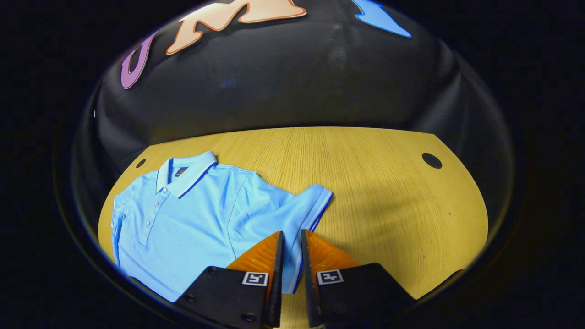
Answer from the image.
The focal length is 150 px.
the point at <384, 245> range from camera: 0.120 m
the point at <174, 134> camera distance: 0.375 m
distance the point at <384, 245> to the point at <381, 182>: 0.115 m
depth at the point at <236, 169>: 0.254 m
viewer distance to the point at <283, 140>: 0.325 m
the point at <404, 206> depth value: 0.157 m
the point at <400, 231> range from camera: 0.129 m
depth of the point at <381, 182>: 0.200 m
